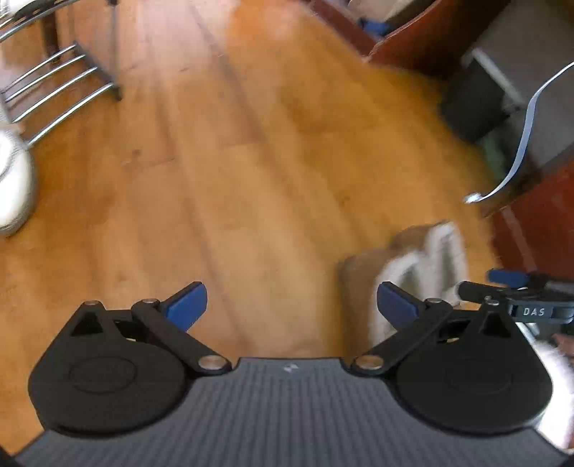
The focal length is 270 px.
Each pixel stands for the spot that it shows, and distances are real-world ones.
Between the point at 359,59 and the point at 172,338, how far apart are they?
80.7cm

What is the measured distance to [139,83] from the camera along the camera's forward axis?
0.35 m

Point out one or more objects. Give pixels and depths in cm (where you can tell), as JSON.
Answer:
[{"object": "wooden floor", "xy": [222, 161], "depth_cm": 35.0}, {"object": "white shoe", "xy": [13, 187]}, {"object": "shoe rack", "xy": [60, 89]}]

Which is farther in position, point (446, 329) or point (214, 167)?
point (214, 167)

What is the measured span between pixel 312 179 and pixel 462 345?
1.149ft

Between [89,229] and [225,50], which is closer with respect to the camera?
[89,229]

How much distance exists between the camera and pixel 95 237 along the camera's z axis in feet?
0.83

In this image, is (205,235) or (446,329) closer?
(446,329)

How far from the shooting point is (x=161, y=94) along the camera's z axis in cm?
35.7

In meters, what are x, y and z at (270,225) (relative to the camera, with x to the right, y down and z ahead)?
(-0.022, -0.010, 0.340)

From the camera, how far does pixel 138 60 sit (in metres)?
0.37

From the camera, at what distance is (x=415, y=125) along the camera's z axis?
58.3cm

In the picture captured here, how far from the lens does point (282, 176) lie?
1.228ft

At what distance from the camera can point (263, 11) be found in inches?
23.20

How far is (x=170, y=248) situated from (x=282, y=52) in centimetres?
49.9

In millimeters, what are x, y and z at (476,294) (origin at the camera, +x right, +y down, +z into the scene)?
(155, 50, 178)

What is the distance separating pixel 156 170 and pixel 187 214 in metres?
0.08

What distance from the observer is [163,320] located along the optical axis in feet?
0.27
